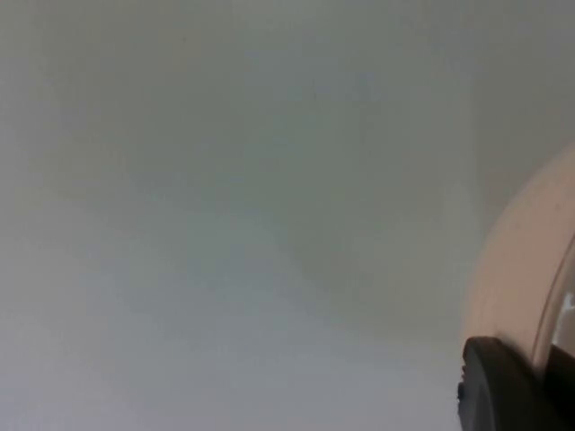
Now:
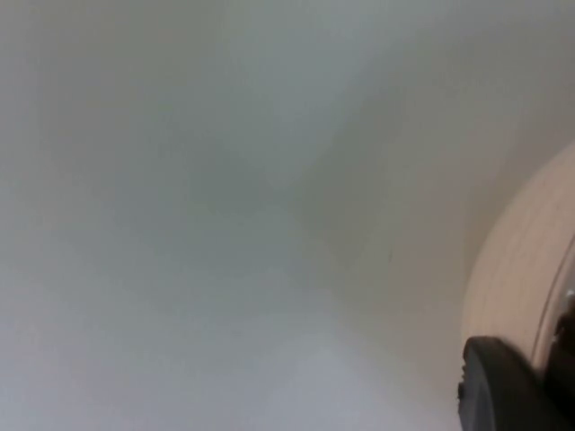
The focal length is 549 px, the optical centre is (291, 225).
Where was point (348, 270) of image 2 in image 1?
[148, 53]
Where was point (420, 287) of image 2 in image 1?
[215, 58]
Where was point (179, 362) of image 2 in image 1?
[22, 153]
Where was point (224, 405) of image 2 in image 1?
[69, 184]
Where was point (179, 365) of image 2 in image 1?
[22, 155]
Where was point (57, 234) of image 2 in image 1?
out of view
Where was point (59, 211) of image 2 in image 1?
out of view
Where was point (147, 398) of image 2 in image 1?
[4, 186]
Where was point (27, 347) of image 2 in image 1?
out of view
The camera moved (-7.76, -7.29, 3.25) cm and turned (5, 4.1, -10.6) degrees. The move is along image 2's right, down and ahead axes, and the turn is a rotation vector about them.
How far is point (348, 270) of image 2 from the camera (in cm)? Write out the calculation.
In image 1: (148, 53)
Lens distortion: small
With the camera's turn undone = (148, 53) rotated by (-5, -4.1, 10.6) degrees = (139, 75)
Parallax in x = 139 − 348 = -209 px
Pixels from centre = 139 − 291 = -152 px
Depth = (focal length × move right − pixels from centre × move ahead) ÷ parallax = (549 × (-7.76) − (-152) × 3.25) ÷ (-209) = (-4260.24 − (-494)) ÷ (-209) = -3766.24 ÷ (-209) = 18.0 cm
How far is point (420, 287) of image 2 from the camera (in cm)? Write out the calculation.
In image 1: (215, 58)
Lens distortion: small
With the camera's turn undone = (215, 58) rotated by (-5, -4.1, 10.6) degrees = (204, 93)
Parallax in x = 204 − 420 = -216 px
Pixels from centre = 204 − 291 = -87 px
Depth = (focal length × move right − pixels from centre × move ahead) ÷ parallax = (549 × (-7.76) − (-87) × 3.25) ÷ (-216) = (-4260.24 − (-282.75)) ÷ (-216) = -3977.49 ÷ (-216) = 18.4 cm
